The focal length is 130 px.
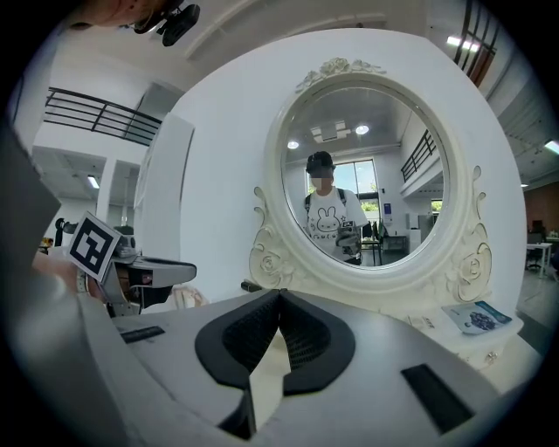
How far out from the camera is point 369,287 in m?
0.23

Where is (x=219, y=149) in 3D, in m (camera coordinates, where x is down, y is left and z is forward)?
(-0.373, 0.307, 0.586)

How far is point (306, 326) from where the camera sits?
70 millimetres

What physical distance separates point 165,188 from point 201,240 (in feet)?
1.57

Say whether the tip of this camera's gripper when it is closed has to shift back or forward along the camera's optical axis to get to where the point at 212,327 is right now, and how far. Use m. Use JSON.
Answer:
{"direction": "back", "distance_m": 0.053}

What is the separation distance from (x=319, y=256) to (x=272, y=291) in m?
0.21

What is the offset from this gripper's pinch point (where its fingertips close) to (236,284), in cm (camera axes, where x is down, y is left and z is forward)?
(18.4, 16.3, 36.4)

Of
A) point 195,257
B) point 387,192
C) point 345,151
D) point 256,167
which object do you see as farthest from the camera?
point 195,257

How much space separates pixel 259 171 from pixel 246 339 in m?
0.45

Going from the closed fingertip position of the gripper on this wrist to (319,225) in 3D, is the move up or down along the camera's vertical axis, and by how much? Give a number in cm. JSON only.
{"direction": "up", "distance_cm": 4.6}

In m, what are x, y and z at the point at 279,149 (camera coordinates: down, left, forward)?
(-0.219, 0.003, 0.364)

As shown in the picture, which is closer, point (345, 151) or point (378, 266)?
point (378, 266)

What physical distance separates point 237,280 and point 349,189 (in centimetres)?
48.7

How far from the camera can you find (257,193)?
1.267ft

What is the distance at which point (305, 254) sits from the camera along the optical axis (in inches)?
11.81

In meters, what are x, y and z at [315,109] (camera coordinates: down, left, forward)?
(-0.374, -0.117, 0.347)

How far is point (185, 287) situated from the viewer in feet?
2.19

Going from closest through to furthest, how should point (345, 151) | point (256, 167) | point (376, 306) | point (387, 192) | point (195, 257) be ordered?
point (376, 306) < point (387, 192) < point (345, 151) < point (256, 167) < point (195, 257)

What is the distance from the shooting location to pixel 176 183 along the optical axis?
761 mm

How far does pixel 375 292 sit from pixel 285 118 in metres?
0.52

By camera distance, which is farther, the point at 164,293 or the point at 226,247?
the point at 226,247

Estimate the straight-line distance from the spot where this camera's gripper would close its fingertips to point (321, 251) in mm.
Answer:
222

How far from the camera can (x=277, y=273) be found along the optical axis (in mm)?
342

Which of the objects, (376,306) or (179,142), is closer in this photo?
(376,306)

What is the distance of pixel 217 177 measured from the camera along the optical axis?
1.877ft

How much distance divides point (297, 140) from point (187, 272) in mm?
432

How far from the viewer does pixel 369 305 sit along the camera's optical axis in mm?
232
